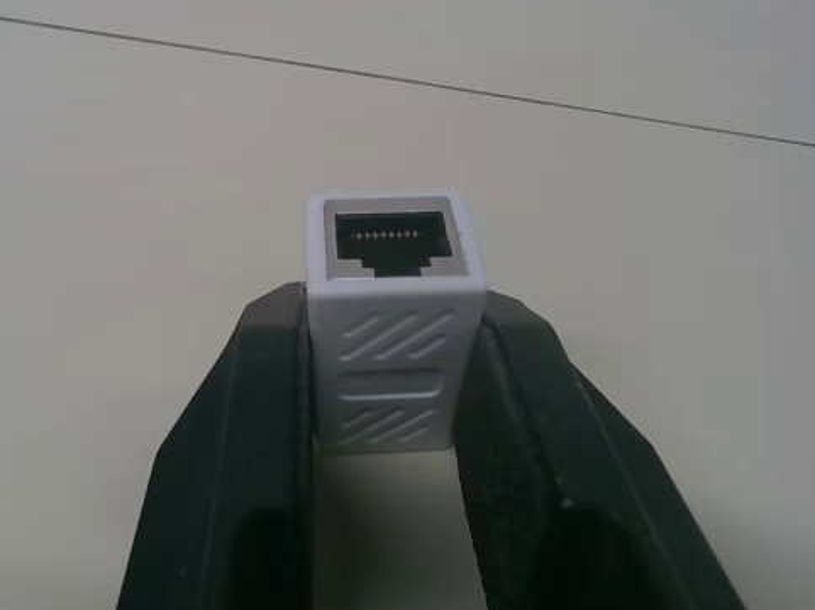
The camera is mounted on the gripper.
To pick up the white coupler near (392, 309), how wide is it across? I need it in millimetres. 20 millimetres.
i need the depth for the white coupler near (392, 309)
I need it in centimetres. 8 centimetres.
